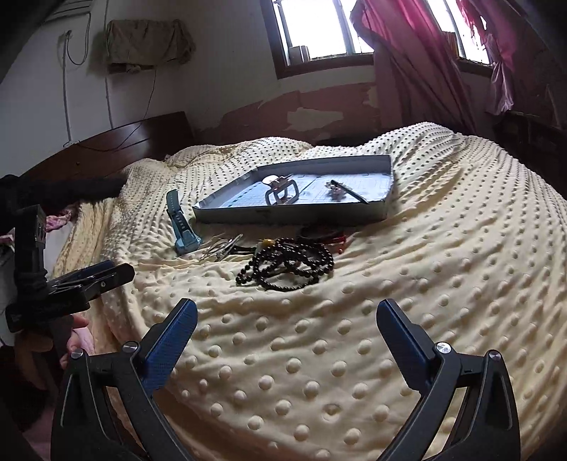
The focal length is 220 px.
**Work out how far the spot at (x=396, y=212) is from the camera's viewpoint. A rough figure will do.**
The spot at (x=396, y=212) sits about 25 cm away.

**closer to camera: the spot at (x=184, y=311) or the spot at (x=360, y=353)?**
That would be the spot at (x=184, y=311).

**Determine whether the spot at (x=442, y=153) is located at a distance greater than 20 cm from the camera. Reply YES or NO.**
YES.

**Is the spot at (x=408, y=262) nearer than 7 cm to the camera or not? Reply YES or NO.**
NO.

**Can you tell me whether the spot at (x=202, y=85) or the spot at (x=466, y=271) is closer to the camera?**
The spot at (x=466, y=271) is nearer.

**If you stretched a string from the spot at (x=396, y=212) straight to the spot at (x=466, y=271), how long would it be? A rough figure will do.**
Estimated: 14 cm.

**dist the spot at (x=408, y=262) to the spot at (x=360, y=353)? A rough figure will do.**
About 9 cm.

